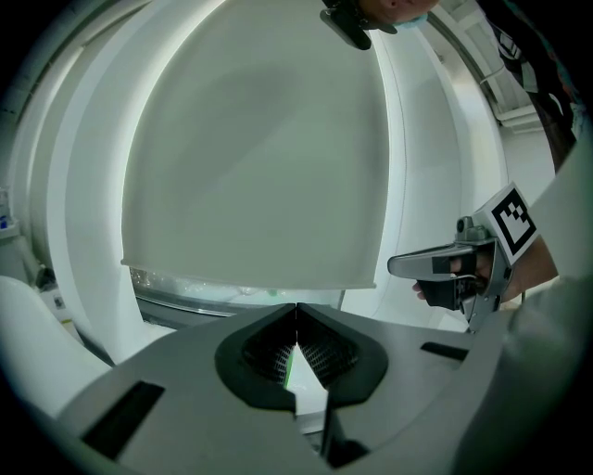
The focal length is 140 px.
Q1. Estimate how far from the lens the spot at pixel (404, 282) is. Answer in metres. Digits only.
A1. 0.334

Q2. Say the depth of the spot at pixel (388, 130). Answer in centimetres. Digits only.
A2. 33.7

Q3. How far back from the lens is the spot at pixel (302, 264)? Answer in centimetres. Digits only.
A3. 35.8

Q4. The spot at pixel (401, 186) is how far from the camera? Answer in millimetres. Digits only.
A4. 339

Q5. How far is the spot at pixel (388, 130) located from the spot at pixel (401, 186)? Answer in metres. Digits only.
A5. 0.199

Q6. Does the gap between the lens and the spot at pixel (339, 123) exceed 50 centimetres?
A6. no

